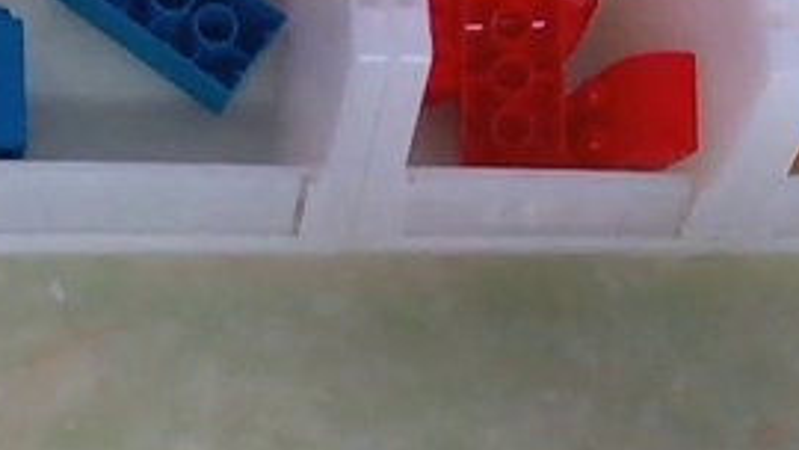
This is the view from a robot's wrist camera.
[request] I'm curious how wide the red lego at [637, 111] is. [centimetres] No need to be exact.
[reply] The physical width of the red lego at [637, 111] comes out to 4 cm.
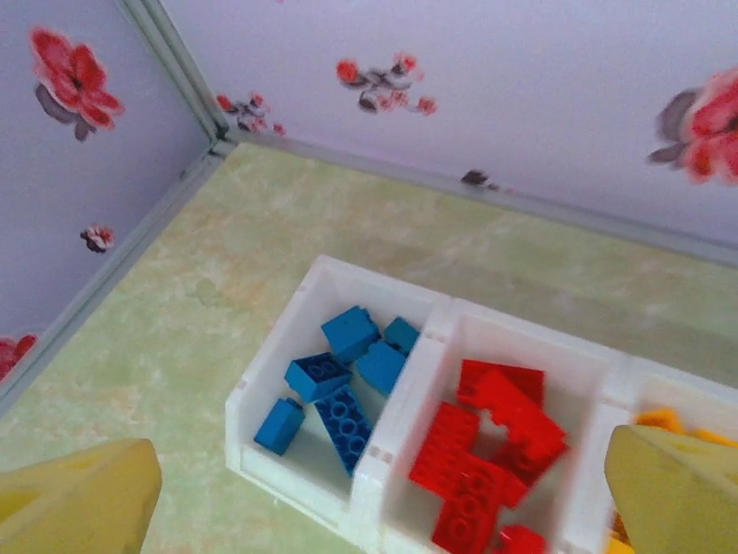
[request] I'm curious how wide the blue lego at [314, 377] is. [centimetres] No need to be exact.
[reply] The physical width of the blue lego at [314, 377] comes out to 4 cm.
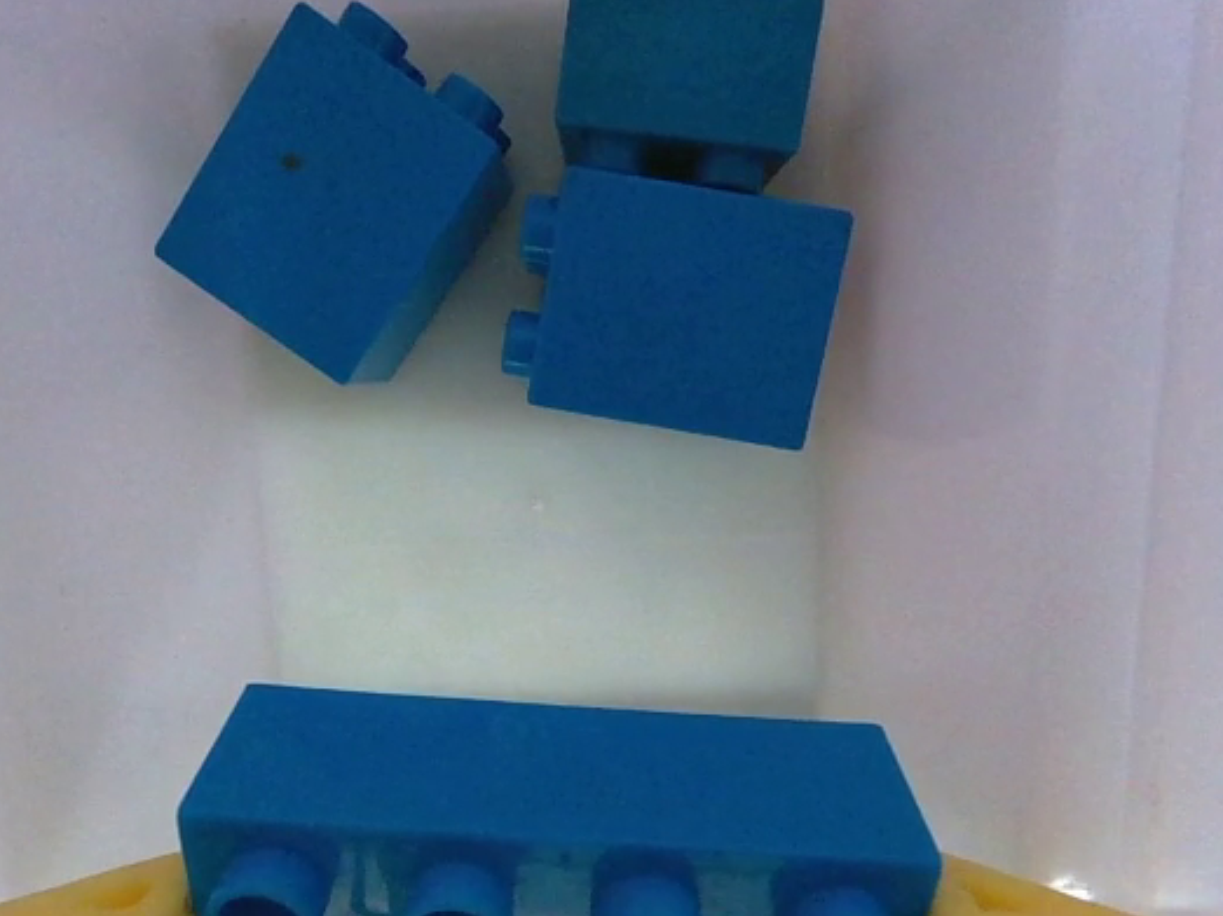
[request] I'm curious how wide the small blue brick at [687, 315] is. [centimetres] No need to be exact.
[reply] The physical width of the small blue brick at [687, 315] comes out to 4 cm.
